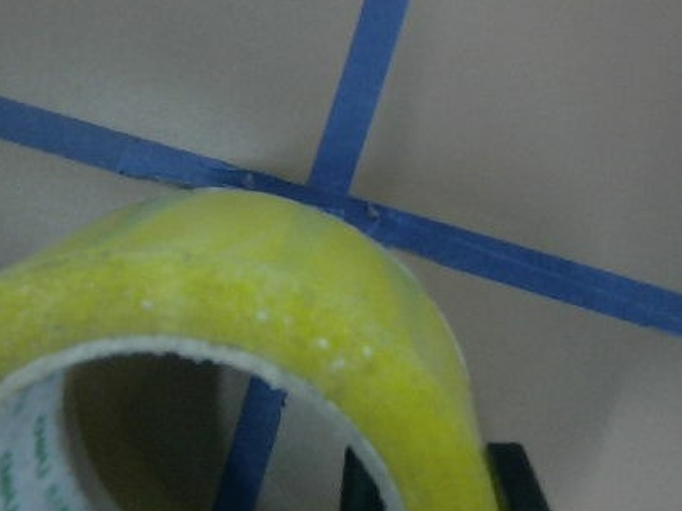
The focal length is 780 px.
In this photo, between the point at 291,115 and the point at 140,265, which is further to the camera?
the point at 291,115

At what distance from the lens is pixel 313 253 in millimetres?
136

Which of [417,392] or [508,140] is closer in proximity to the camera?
[417,392]

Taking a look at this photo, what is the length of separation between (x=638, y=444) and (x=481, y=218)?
67 millimetres

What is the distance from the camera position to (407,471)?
126mm

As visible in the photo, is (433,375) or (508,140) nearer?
(433,375)

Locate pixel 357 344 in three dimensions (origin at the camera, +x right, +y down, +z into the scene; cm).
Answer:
(0.3, 1.4, 12.1)

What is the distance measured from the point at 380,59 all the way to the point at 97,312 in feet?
0.31

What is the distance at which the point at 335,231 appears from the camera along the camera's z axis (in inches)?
6.28

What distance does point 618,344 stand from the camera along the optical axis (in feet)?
0.61

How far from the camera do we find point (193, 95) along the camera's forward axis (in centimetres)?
18.8

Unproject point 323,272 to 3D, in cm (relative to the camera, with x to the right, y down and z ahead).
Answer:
(-0.3, 0.3, 12.9)

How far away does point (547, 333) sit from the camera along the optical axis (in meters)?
0.19

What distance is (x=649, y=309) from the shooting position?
18.4 cm

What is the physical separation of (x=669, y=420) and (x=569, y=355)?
1.13 inches

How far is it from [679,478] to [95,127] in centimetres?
16.5

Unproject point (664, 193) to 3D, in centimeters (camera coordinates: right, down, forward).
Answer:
(7.6, -1.5, 18.0)

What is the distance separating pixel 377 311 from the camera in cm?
12.9

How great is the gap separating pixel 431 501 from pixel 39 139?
129mm

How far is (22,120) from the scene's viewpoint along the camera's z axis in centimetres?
19.3

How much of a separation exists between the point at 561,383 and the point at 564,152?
0.06 metres
